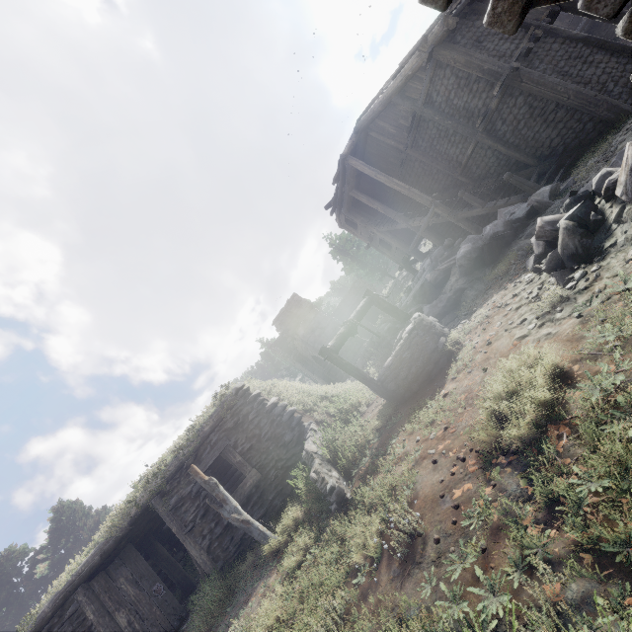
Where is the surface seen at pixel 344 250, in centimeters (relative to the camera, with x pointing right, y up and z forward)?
(356, 831, 3997)

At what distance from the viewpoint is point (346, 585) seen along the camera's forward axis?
11.3ft

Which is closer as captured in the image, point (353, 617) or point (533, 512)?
point (533, 512)

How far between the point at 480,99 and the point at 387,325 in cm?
985

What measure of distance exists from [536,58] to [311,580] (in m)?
16.5

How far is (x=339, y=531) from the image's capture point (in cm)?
418

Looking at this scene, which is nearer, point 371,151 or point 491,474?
point 491,474

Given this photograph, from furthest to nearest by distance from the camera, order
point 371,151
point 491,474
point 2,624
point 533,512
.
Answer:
1. point 2,624
2. point 371,151
3. point 491,474
4. point 533,512

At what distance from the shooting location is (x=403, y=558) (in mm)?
2953

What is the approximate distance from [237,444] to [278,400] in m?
1.56

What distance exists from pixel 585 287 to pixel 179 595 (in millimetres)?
12988

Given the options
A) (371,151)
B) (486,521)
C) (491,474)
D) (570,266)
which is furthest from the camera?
(371,151)

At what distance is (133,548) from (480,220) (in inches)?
794

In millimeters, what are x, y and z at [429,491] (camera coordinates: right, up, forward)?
(1231, -1909, 3441)

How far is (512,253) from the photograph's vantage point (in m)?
7.55

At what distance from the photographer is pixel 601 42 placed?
36.7 feet

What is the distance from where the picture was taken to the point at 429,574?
266 cm

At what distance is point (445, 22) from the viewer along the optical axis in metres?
11.2

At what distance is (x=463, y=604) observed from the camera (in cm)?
218

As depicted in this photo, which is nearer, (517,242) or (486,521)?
(486,521)

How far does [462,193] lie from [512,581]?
14.9 metres

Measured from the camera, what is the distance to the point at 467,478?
122 inches

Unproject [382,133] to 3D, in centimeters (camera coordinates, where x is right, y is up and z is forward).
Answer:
(354, 968, 1680)
